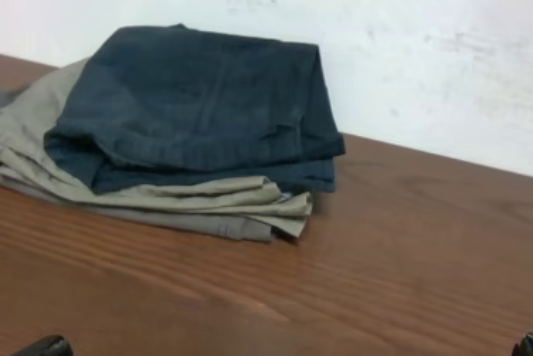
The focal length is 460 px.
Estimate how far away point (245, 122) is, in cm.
41.0
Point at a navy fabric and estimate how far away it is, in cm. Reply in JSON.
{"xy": [199, 105], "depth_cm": 43.1}
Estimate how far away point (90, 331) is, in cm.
28.6
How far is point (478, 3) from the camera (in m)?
0.506
